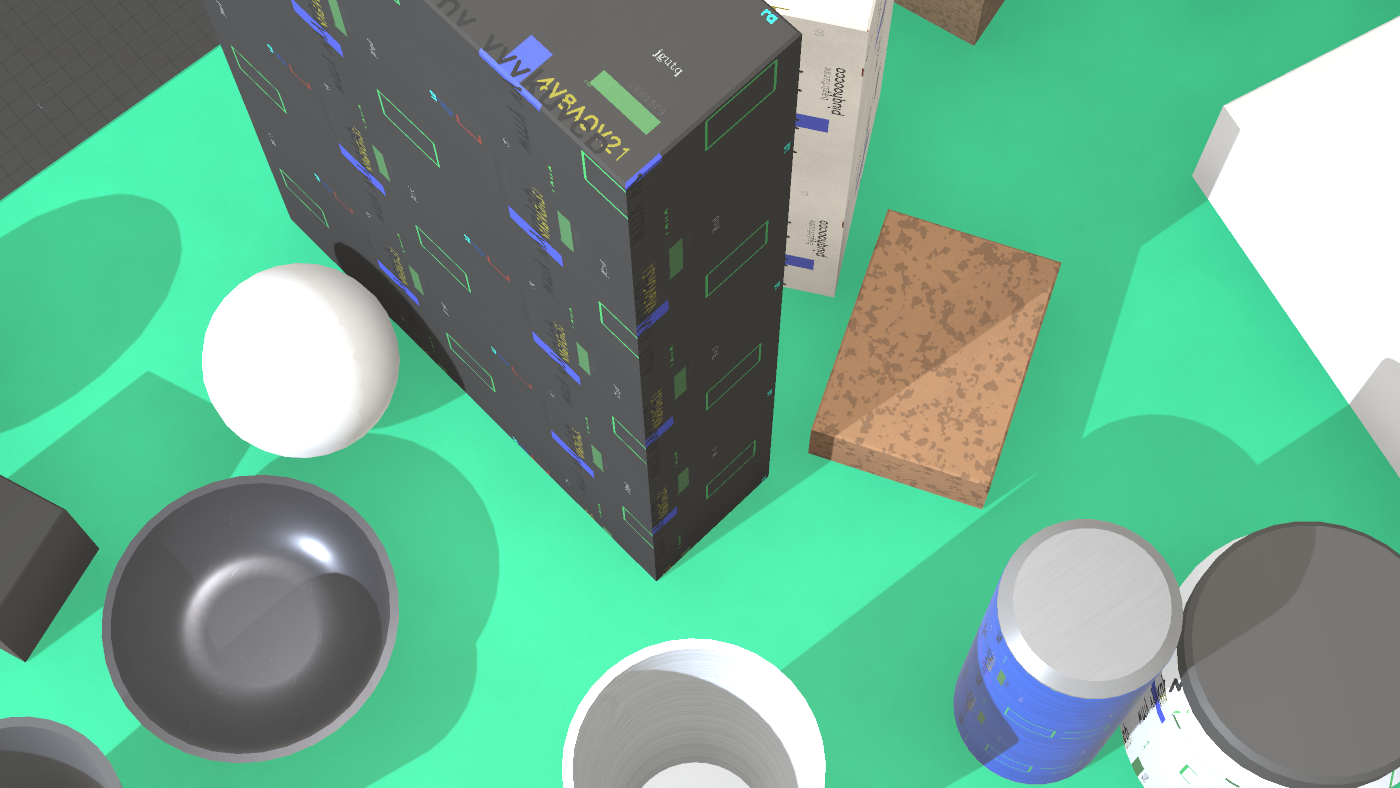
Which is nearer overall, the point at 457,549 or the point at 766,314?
the point at 766,314

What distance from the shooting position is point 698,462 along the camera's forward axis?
71.8cm

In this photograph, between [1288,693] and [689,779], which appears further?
[689,779]

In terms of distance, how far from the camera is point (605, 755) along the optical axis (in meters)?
0.703

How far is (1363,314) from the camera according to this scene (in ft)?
2.530

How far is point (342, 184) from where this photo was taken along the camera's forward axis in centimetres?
72.7

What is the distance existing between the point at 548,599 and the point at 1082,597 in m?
0.213

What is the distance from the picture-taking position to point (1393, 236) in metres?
0.776

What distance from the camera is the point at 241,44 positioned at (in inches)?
27.42

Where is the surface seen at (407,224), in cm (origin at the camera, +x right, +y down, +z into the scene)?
(-8.9, -5.1, 69.5)

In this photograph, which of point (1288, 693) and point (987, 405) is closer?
point (1288, 693)

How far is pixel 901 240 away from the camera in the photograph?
810 millimetres

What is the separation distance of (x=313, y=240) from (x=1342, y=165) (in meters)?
0.365

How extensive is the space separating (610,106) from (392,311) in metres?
0.323

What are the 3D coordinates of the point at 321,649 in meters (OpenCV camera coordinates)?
(-0.129, 0.087, 0.781)

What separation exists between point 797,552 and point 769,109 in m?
0.290

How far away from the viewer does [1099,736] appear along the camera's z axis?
0.703 meters
